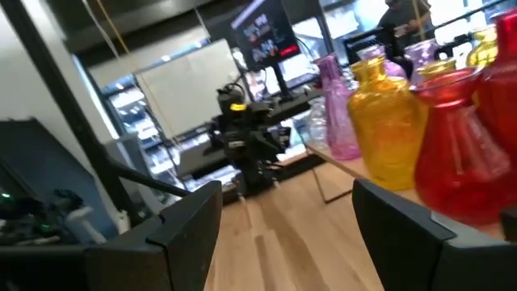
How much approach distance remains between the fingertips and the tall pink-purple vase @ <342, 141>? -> 25.4 centimetres.
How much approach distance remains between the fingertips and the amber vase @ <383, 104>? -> 14.0 centimetres.
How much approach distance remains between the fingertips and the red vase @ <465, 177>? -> 6.4 centimetres.
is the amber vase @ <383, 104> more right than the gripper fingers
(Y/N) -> Y.
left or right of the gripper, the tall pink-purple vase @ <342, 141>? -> Right.
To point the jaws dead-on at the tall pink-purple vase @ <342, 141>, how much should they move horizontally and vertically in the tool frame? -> Right by 9.8 centimetres, down by 6.7 centimetres.
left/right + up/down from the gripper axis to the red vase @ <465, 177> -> Right by 12.7 centimetres, down by 2.7 centimetres.
